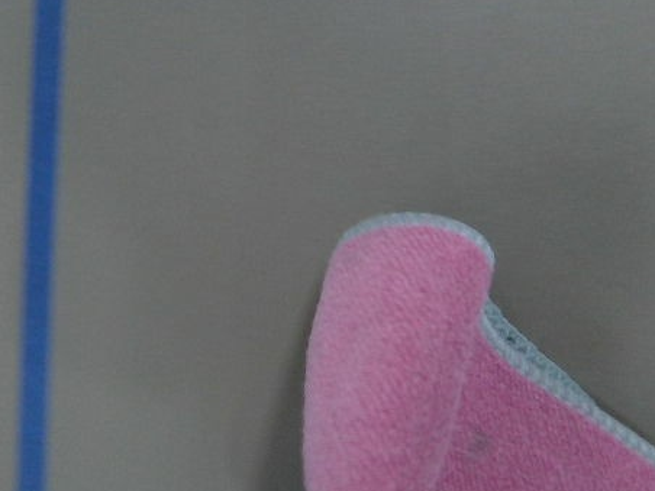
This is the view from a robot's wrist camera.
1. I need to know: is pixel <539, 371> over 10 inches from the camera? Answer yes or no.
no
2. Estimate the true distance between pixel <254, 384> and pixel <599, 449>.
4.3 inches
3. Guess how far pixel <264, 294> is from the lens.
8.7 inches
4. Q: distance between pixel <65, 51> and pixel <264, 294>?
4.1 inches
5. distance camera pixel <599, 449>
8.3 inches
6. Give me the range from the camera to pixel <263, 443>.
8.8 inches
